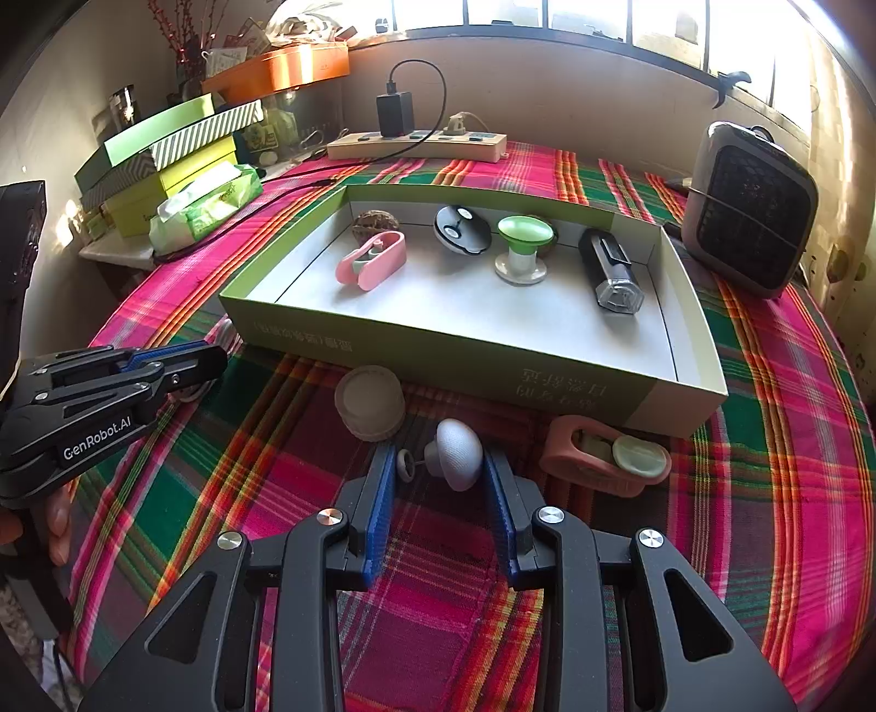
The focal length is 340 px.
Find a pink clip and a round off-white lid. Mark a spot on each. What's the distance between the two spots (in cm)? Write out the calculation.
Pink clip: at (375, 268), depth ≈ 19.1 cm
Round off-white lid: at (369, 398), depth ≈ 12.8 cm
Gap in the image plane ≈ 7.1 cm
Depth gap = 19.1 - 12.8 = 6.3 cm
Distance = sqrt(gap in the image plane^2 + depth gap^2) = sqrt(7.1^2 + 6.3^2) = 9.5 cm
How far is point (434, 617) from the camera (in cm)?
9.1
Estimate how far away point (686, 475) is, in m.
0.11
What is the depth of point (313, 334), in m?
0.14
